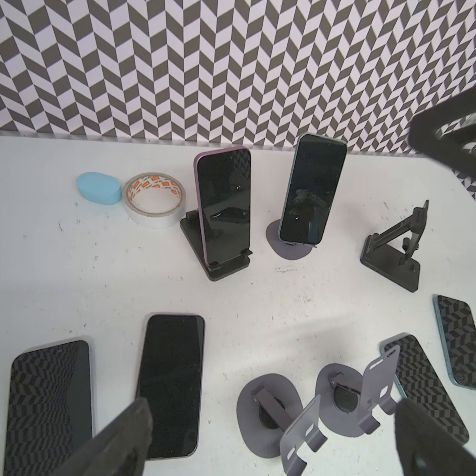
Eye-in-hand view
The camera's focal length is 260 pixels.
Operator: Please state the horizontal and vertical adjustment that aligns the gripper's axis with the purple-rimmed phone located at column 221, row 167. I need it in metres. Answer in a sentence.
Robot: The alignment correction needed for the purple-rimmed phone located at column 221, row 167 in gripper coordinates is 0.049 metres left and 0.038 metres up.
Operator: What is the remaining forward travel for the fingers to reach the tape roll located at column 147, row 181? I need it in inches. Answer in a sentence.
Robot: The tape roll located at column 147, row 181 lies ahead of the gripper tips, along the gripper axis, by 15.6 inches.
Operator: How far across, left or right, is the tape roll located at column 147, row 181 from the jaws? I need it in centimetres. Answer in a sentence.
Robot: The sideways correction needed to align the end effector with the tape roll located at column 147, row 181 is 19.7 centimetres left.
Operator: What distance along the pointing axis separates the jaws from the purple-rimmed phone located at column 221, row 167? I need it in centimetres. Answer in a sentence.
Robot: Moving straight along its axis, the tool tip reaches the level of the purple-rimmed phone located at column 221, row 167 after 26.1 centimetres.
